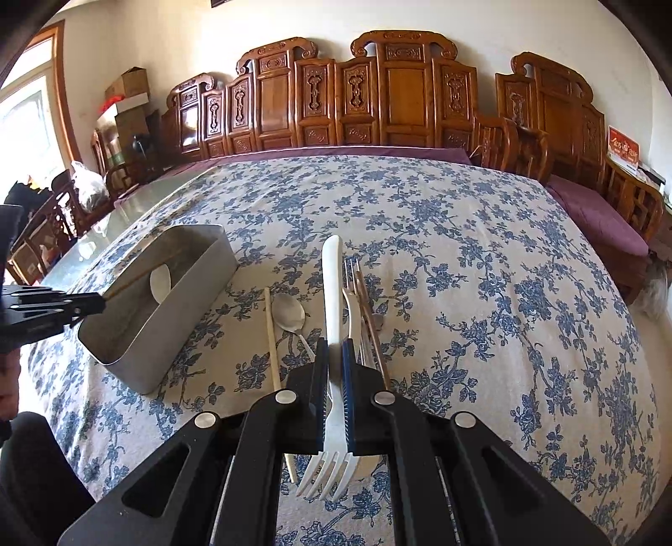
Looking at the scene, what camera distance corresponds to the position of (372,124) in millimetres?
1092

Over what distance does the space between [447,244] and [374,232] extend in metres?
0.097

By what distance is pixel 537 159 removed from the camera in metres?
0.569

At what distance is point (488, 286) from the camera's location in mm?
247

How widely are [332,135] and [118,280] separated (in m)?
1.236

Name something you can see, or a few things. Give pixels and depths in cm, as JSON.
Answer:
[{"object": "metal spoon", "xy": [290, 313], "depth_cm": 24.6}, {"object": "white plastic fork", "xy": [331, 294], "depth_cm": 13.9}]

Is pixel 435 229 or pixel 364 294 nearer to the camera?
pixel 364 294

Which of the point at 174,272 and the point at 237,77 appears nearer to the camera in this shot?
the point at 174,272

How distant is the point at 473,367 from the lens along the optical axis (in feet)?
0.604

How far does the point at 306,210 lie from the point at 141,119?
6.848ft

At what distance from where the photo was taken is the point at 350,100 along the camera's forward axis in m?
1.059

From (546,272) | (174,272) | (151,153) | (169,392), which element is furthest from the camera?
(151,153)

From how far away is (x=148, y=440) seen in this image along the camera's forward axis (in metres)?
0.150

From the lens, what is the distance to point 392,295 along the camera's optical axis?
25.3 cm

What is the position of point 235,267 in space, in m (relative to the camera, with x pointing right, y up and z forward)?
(-0.122, 0.019, 0.304)

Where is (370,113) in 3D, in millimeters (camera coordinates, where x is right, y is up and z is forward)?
(178, 835, 1066)

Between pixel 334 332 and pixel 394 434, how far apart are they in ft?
0.219

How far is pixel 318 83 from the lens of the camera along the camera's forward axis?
1051 mm
